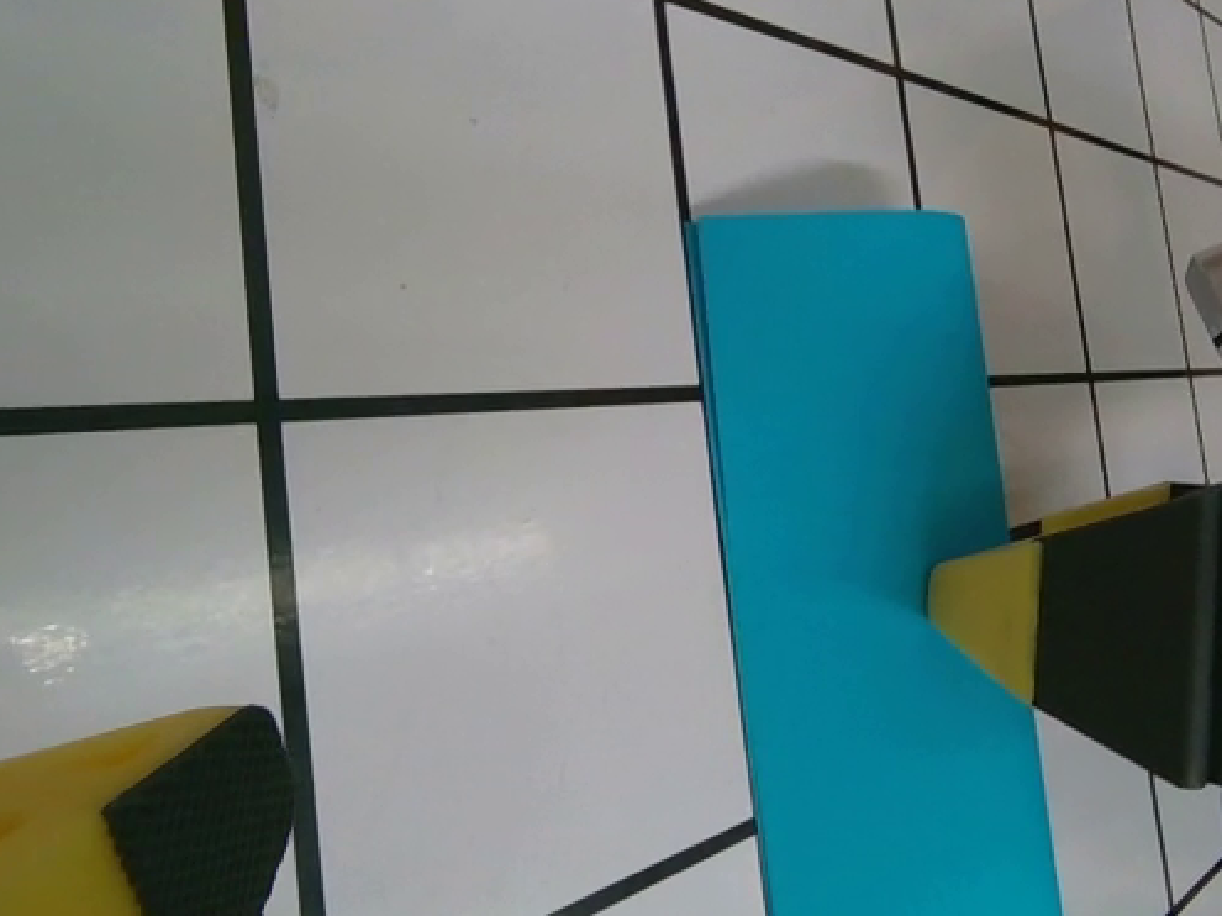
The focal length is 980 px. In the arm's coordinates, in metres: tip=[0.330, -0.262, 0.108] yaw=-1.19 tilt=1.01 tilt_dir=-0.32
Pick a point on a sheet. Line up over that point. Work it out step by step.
Sheet: pixel (847, 443)
Where the gripper would land: (326, 704)
Gap right in the picture ≈ 0.118 m
Gap up in the picture ≈ 0.058 m
Picture right, in the arm's axes = (cos(yaw), sin(yaw)) = (cos(-1.19), sin(-1.19)) = (0.372, -0.928)
Picture up, in the arm's axes = (-sin(yaw), cos(yaw)) = (0.928, 0.372)
Move = gap right × picture right + gap up × picture up = 0.118 × (0.372, -0.928) + 0.058 × (0.928, 0.372) = (0.098, -0.088) m
Target = tip + move = (0.330, -0.262) + (0.098, -0.088) = (0.428, -0.350) m
Distance to move = √(0.098² + (-0.088)²) = 0.132 m
Lined up already (within 0.02 m)? 0.132 ≥ 0.02, so no
